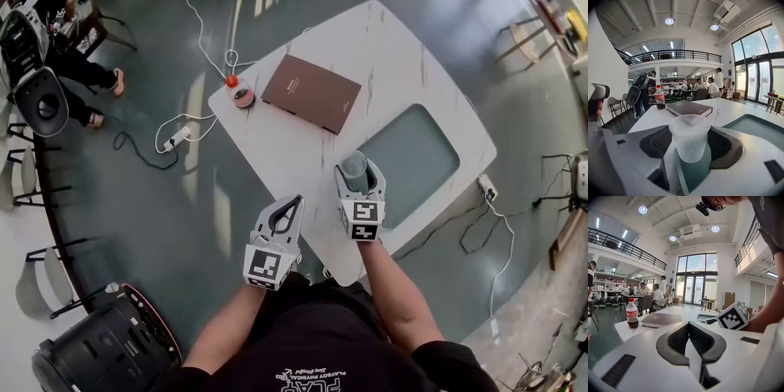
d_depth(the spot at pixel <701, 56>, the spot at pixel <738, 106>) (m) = 3.4
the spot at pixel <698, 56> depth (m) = 3.7
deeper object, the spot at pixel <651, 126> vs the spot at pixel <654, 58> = spot at pixel <654, 58>
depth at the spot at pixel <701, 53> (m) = 3.6
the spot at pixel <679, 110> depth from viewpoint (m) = 0.3
